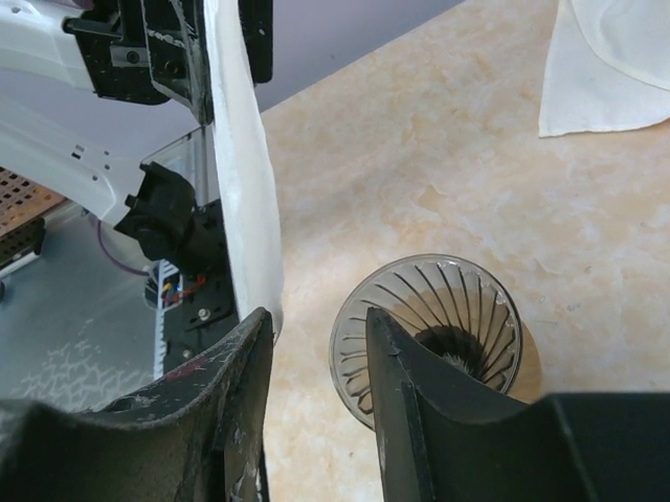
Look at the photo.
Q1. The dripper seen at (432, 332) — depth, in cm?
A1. 30.9

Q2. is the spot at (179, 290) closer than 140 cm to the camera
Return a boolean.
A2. true

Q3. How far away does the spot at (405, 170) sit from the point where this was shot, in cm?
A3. 54.4

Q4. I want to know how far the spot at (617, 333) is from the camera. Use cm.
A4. 35.8

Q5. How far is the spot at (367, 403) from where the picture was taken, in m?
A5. 0.253

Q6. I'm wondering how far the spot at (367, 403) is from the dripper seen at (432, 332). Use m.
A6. 0.080

